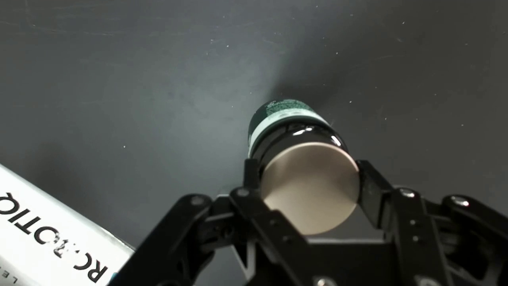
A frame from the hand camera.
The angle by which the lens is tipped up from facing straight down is 18°.
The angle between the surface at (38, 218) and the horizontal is 82°.
